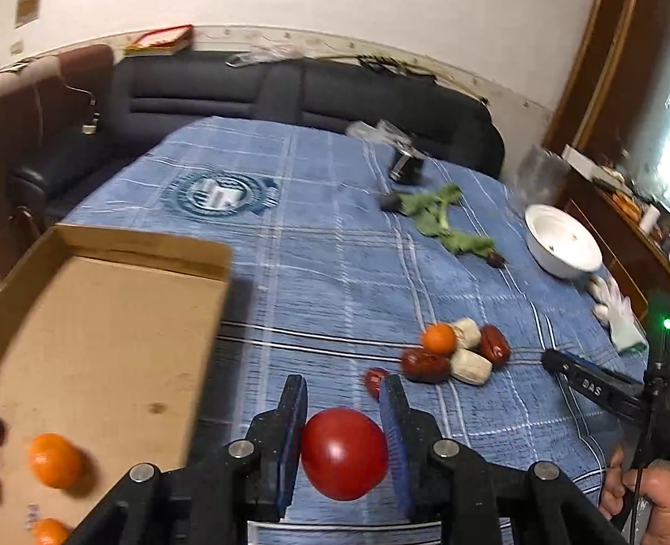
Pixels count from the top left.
(1) Tell me how far into the scene the cardboard box @ (90, 345) sits, measured from the camera. Give it in mm. Answer in a sentence.
Solution: Judging by eye, the cardboard box @ (90, 345) is 206 mm from the camera.
(2) Looking at this photo, what's the depth of the spot at (499, 244)? Give it in mm. Answer in a sentence.
Solution: Seen from the camera, the spot at (499, 244) lies at a depth of 463 mm.
(3) Distance of the spot at (96, 430) from the lens? Give it in mm. Tell me briefly.
Solution: The scene depth at the spot at (96, 430) is 159 mm.
(4) The cardboard box @ (90, 345) to the spot at (615, 324), how far? Give it in mm. Answer in a sentence.
Solution: distance from the cardboard box @ (90, 345) to the spot at (615, 324) is roughly 612 mm
